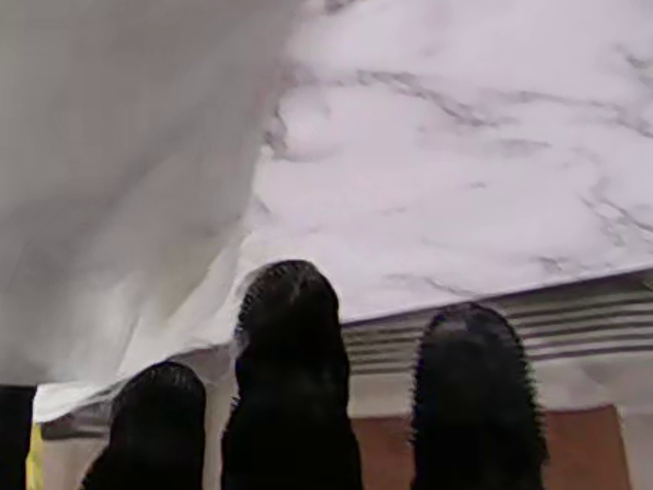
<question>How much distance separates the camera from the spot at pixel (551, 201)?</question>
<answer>35.8 cm.</answer>
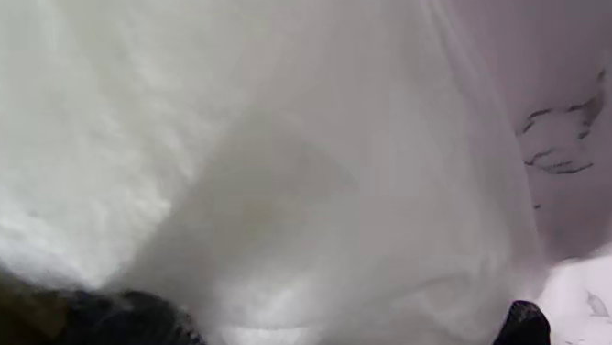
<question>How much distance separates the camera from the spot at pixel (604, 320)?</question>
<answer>17.3 cm.</answer>
